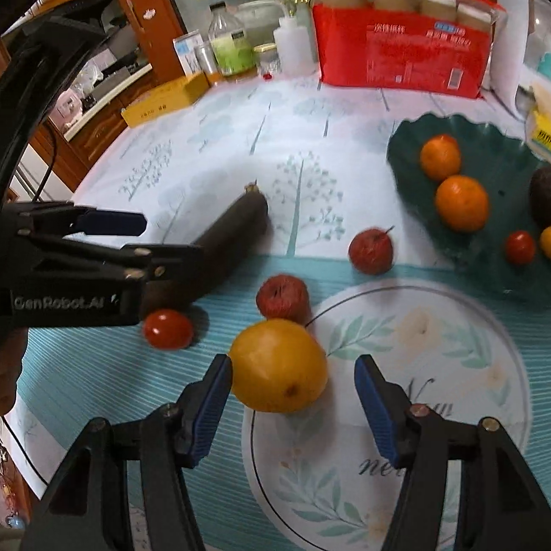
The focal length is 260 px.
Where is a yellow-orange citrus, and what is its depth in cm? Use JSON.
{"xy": [278, 365], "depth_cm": 11.3}
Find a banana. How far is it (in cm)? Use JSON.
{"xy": [229, 231], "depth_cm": 17.4}
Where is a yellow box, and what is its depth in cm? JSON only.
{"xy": [164, 104], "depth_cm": 36.1}
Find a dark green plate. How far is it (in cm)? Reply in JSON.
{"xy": [499, 271], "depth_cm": 14.5}
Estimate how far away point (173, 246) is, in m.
0.122
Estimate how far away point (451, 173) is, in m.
0.171
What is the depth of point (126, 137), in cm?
38.1
